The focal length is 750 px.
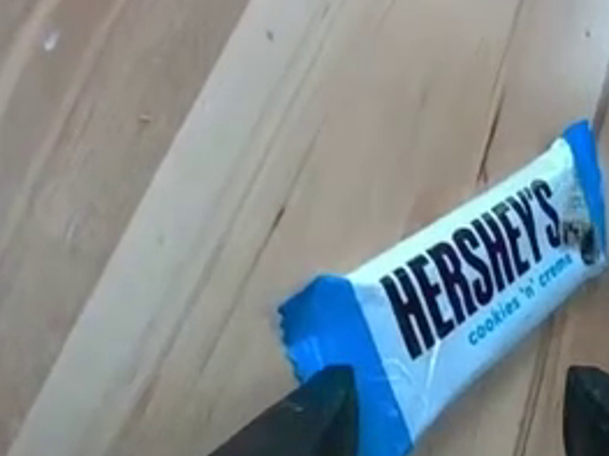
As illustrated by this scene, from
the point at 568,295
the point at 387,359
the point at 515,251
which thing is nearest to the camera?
the point at 387,359

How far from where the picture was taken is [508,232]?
0.462 ft

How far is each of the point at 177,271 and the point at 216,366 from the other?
14mm

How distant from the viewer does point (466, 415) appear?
138mm

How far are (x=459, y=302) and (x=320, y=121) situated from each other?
0.040 meters

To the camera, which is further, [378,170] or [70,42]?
[378,170]

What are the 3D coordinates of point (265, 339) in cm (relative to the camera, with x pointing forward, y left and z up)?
(11.1, 0.6, -1.6)

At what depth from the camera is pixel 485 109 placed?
14.8 cm

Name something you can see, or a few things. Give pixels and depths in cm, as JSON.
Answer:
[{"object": "blue-and-white candy bar", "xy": [452, 304], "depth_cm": 13.0}]

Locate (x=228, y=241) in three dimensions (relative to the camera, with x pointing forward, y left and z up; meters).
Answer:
(0.109, 0.010, -0.002)

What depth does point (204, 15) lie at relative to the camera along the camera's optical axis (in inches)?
4.32

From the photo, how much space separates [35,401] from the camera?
9.1 centimetres

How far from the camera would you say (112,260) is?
0.323ft

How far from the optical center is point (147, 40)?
0.104 meters

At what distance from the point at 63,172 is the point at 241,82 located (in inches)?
1.18

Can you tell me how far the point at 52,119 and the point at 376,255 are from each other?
0.055 m

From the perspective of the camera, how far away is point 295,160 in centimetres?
11.8
